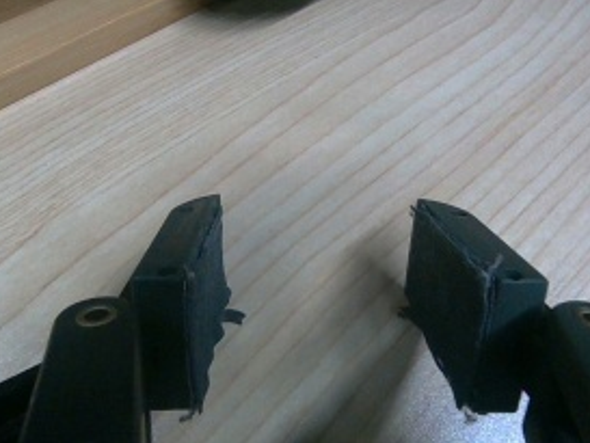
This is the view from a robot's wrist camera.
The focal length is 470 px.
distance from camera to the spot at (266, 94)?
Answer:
140 mm.
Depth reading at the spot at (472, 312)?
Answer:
74 mm.
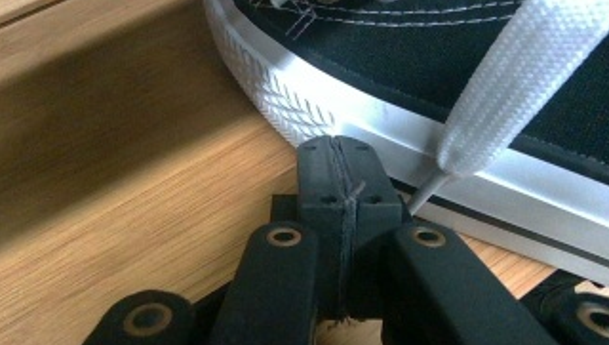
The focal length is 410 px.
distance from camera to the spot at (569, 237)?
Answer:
97 mm.
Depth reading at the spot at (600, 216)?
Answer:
91 mm.
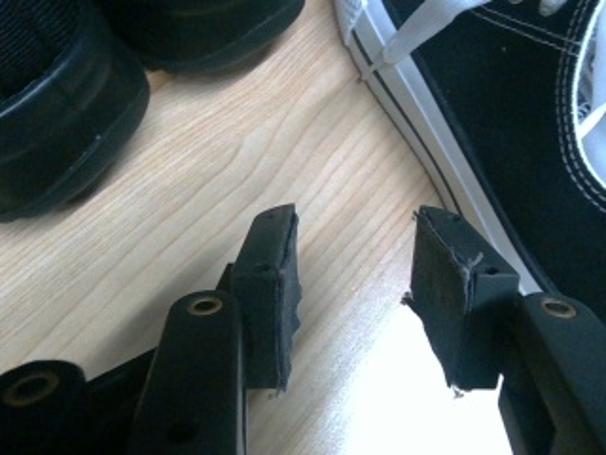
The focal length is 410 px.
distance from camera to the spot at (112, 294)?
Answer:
151 mm.
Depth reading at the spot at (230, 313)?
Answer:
70 mm.
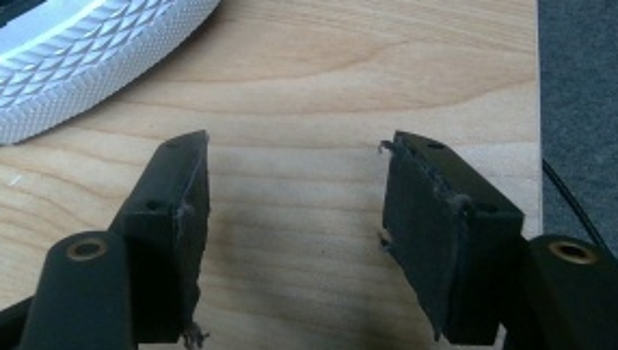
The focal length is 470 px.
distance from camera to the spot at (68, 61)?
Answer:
107 mm.
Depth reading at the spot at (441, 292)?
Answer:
76 mm.
